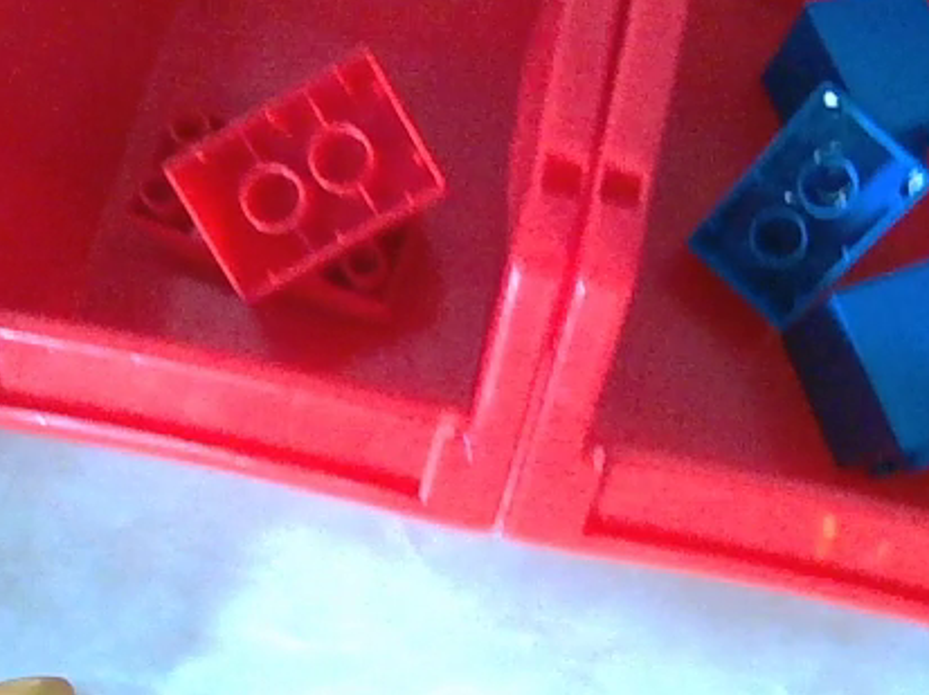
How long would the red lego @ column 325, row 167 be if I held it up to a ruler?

about 4.7 cm

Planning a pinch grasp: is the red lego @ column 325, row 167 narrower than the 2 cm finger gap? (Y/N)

N

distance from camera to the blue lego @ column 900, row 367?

about 19.5 cm

